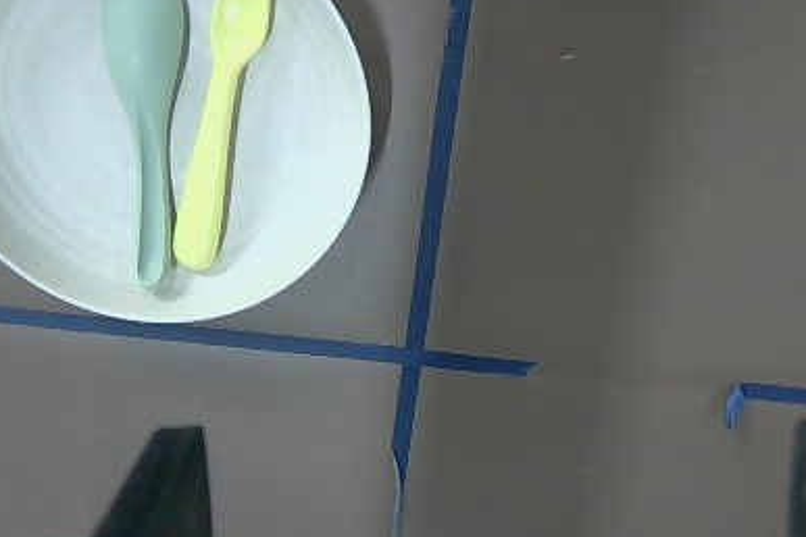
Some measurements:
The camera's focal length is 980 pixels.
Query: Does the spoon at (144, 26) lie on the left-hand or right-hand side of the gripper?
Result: left
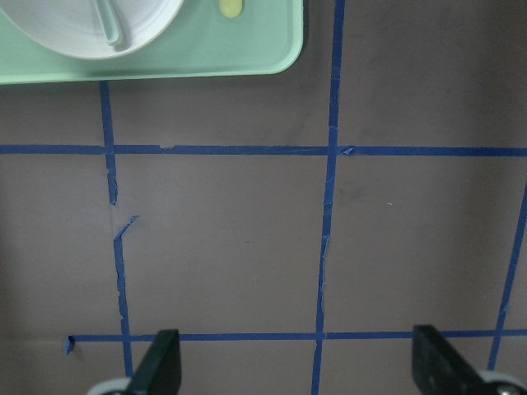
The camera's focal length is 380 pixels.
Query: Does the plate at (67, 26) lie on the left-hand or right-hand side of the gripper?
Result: left
